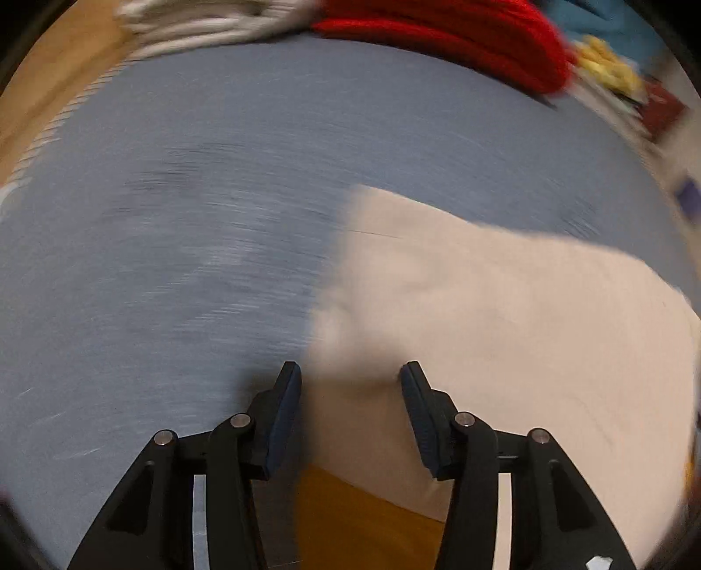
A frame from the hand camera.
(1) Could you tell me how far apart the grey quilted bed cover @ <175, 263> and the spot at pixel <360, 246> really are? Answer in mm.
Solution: 126 mm or so.
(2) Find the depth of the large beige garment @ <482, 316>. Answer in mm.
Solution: Maybe 151 mm.
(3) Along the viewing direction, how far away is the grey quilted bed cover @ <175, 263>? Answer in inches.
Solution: Estimated at 6.1 in.
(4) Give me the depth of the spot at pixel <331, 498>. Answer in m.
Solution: The camera is 0.111 m from the spot at pixel <331, 498>.
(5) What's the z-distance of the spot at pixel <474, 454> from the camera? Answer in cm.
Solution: Roughly 6.1 cm.
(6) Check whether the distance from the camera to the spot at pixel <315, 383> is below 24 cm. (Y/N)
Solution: Y.
